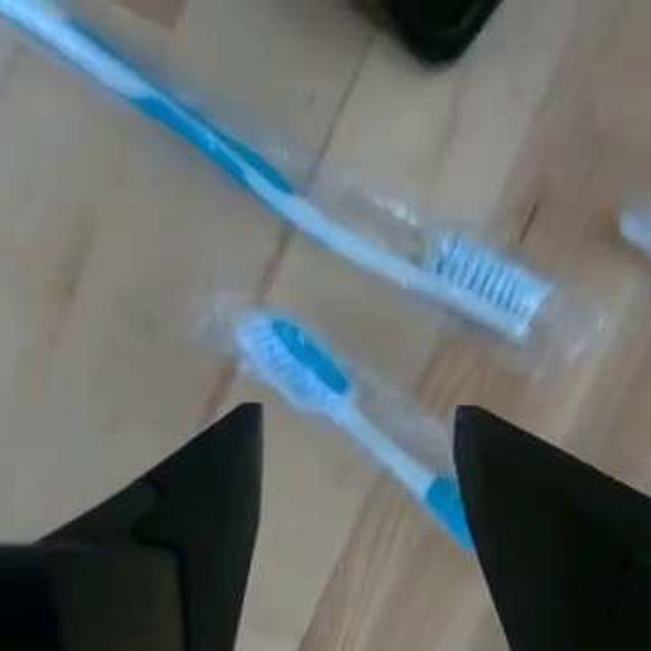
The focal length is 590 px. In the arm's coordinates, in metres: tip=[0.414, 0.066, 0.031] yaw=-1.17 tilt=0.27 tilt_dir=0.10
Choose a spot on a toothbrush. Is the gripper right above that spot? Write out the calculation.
Toothbrush: at (286, 358)
Where the gripper would land: (335, 389)
Error right in the image ≈ -0.012 m
Error up in the image ≈ 0.007 m
Image right, in the arm's axes = (cos(yaw), sin(yaw)) = (cos(-1.17), sin(-1.17)) = (0.390, -0.921)
Image up, in the arm's axes = (-sin(yaw), cos(yaw)) = (0.921, 0.390)
Move = error right * image right + error up * image up = -0.012 * (0.390, -0.921) + 0.007 * (0.921, 0.390) = (0.002, 0.014) m
Goal = tip + move = (0.414, 0.066) + (0.002, 0.014) = (0.416, 0.080) m
Distance to move = sqrt(0.002^2 + 0.014^2) = 0.014 m
Lined up (within 0.02 m)? 0.014 < 0.02, so yes
